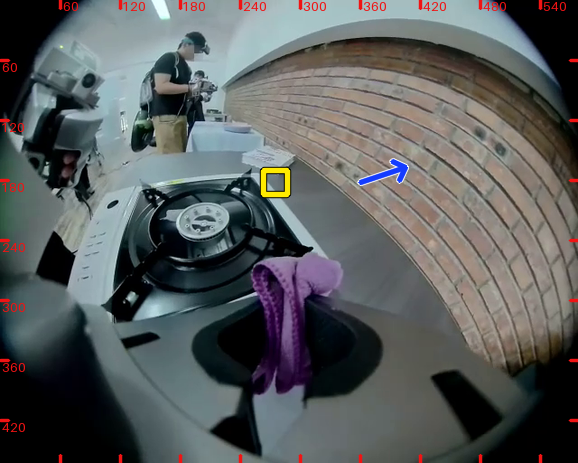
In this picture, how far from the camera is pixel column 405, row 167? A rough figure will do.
13 inches.
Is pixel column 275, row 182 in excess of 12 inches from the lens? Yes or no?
Yes.
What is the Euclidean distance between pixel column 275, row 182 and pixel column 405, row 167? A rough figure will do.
17 inches.
